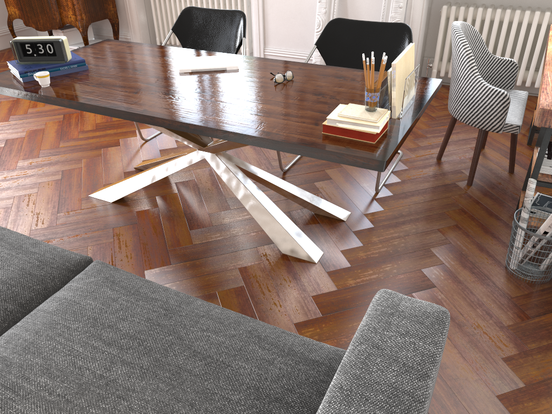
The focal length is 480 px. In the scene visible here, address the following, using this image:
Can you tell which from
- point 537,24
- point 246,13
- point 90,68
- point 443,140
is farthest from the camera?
point 246,13

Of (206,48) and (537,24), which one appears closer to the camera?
(206,48)

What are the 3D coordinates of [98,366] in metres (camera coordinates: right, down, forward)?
(-0.52, 0.44, 1.40)

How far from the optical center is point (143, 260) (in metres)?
2.44

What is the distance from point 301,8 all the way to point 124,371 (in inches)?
163

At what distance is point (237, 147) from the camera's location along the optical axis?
2.45 meters

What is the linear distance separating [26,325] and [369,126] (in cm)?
137

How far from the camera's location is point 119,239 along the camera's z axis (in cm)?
259

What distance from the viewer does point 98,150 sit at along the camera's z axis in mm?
3533

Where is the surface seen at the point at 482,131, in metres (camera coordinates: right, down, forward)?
(1.23, -0.51, 2.85)

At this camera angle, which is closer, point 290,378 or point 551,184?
point 290,378

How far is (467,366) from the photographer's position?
1.84 metres

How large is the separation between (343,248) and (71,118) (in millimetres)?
2813

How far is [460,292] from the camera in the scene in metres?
2.19

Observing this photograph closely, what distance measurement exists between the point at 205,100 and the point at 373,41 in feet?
4.57

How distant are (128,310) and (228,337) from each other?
1.20 ft

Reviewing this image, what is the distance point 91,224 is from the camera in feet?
8.92

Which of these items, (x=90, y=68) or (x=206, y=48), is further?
(x=206, y=48)

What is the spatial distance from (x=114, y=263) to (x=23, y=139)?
1.94 meters

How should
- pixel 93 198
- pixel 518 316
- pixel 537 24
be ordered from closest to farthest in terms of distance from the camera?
1. pixel 518 316
2. pixel 93 198
3. pixel 537 24

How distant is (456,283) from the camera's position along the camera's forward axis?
7.35 feet

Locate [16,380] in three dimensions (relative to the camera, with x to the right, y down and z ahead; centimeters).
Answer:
(-74, 47, 137)

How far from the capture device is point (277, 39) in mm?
4924
